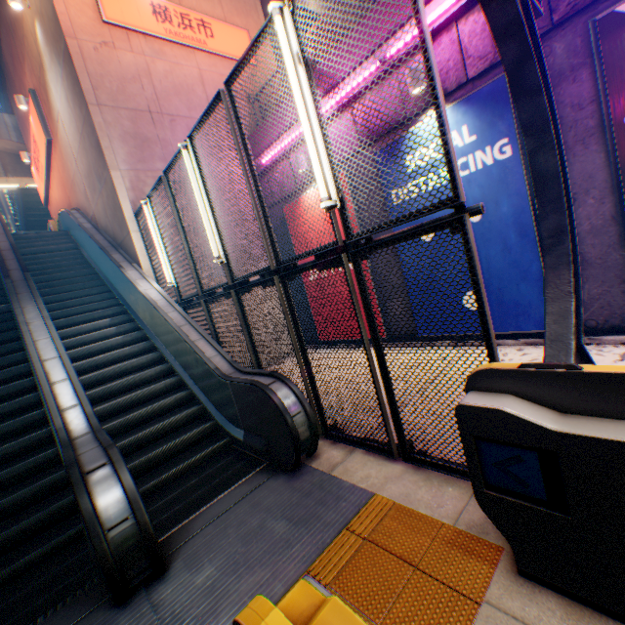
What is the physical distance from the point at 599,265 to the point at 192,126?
9.94 metres

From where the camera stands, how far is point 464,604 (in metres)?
2.01

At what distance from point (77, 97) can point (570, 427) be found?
1109cm

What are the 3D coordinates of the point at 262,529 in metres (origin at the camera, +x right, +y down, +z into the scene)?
(-0.50, 2.17, 3.12)

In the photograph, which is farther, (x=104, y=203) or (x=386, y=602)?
(x=104, y=203)

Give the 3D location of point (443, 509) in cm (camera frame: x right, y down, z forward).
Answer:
(116, 175, 277)

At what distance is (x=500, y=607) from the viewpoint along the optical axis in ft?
6.38

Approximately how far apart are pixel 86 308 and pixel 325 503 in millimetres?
7245

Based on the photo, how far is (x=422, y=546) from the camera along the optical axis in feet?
8.12

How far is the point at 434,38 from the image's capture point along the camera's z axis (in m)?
5.63

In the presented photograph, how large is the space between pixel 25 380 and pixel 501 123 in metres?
9.14

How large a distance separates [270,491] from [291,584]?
1.25 m

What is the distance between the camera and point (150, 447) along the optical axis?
4.86 metres

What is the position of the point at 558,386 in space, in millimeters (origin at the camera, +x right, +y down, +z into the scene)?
(1425, 428, 1813)

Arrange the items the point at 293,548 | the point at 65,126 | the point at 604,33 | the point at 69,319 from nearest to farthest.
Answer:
the point at 293,548 → the point at 604,33 → the point at 69,319 → the point at 65,126

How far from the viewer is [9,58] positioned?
42.2ft

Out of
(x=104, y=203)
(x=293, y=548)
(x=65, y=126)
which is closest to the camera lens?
(x=293, y=548)

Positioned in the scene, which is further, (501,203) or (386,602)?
(501,203)

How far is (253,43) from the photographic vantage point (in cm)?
336

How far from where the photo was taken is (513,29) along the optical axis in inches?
135

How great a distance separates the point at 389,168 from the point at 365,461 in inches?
231

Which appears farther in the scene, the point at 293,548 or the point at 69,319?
the point at 69,319

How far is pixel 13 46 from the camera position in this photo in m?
11.6
